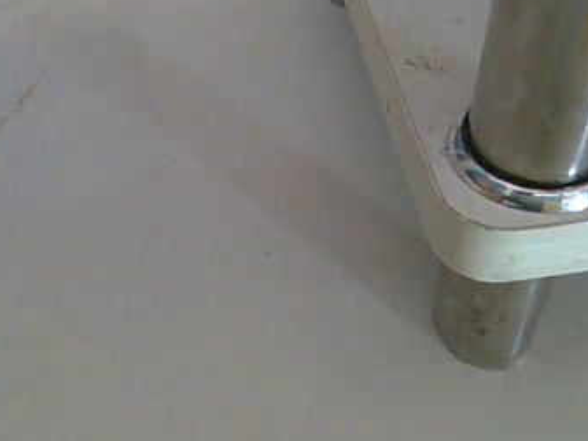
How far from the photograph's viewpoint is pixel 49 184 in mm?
220

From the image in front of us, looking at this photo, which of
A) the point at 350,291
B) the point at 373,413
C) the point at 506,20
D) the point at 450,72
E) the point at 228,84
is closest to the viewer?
the point at 506,20

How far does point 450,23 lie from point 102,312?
11.7 centimetres

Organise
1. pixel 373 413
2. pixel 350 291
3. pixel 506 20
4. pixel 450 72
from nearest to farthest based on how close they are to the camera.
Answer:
pixel 506 20 → pixel 450 72 → pixel 373 413 → pixel 350 291

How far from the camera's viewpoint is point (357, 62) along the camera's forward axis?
25.2 centimetres

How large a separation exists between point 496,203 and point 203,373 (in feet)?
0.292

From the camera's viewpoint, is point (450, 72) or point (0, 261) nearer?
point (450, 72)

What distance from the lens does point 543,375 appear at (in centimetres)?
17.1

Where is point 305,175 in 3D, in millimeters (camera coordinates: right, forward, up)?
(3, 217, 14)

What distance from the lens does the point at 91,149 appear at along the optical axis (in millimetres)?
229

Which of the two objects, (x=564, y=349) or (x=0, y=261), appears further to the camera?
(x=0, y=261)

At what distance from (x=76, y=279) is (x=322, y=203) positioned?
7.5 cm

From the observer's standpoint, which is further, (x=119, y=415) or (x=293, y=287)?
(x=293, y=287)

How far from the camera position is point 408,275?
0.628 feet

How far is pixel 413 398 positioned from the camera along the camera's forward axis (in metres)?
0.169

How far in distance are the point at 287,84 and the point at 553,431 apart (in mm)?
142

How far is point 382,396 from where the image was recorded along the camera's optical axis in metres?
0.170

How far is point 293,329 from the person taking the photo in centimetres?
18.2

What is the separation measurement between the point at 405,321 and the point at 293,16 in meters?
0.145

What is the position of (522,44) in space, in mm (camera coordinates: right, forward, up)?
(34, 104, 27)

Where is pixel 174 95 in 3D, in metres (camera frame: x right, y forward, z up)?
(-0.044, 0.246, 0.045)

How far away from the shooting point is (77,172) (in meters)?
0.223

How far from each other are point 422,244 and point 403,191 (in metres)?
0.020
